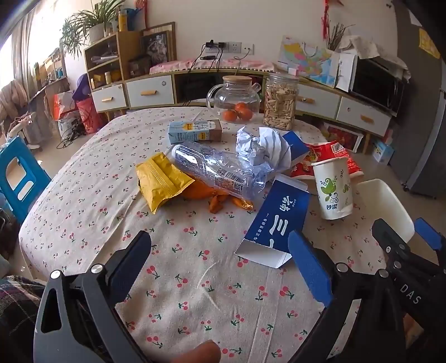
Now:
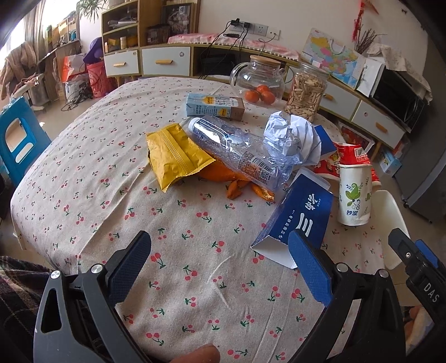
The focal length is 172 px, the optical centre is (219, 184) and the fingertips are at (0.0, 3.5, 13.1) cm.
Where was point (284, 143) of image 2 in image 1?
[250, 155]
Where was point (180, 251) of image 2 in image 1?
[171, 263]
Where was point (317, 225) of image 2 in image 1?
[293, 224]
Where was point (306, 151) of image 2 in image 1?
[276, 158]
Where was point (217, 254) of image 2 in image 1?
[203, 262]
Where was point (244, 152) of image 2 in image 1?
[217, 169]
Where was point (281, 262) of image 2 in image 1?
[265, 263]
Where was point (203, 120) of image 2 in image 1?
[182, 146]
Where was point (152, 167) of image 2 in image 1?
[143, 193]
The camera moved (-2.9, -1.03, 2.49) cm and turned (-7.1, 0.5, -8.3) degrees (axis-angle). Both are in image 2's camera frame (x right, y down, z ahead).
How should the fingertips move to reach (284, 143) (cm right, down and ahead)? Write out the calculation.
In image 1: (250, 155)
Lens distortion: too large to triangulate
Estimated depth ≈ 17.8 cm
Right of the camera ≈ 7.1 cm
Down from the camera ≈ -4.6 cm
From the fingertips = (right, down, depth) − fingertips = (7.1, -4.6, 17.8) − (0.0, 3.5, 13.1) = (7.1, -8.1, 4.7) cm
Would closing now pinch that exact spot? no
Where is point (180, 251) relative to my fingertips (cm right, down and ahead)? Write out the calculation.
In image 1: (171, 263)
Lens distortion: too large to triangulate
Estimated depth ≈ 17.2 cm
Right of the camera ≈ -4.2 cm
Down from the camera ≈ 7.2 cm
From the fingertips = (right, down, depth) − fingertips = (-4.2, 7.2, 17.2) − (0.0, 3.5, 13.1) = (-4.2, 3.7, 4.1) cm
Would closing now pinch that exact spot? no
